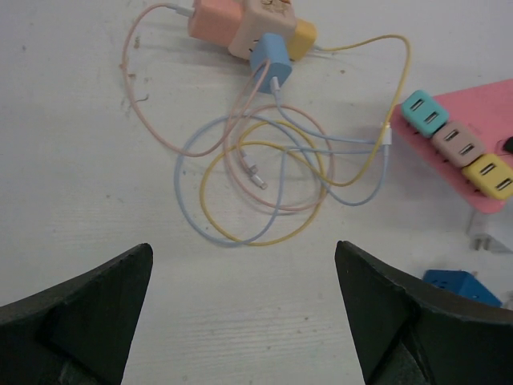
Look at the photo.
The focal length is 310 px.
If the image were flipped horizontally, which would be further left, the yellow plug @ column 303, row 39 or the teal plug @ column 421, row 110?

the teal plug

Would the NumPy slice img[:, img.shape[1] // 2:] include the teal plug @ column 421, row 110?

yes

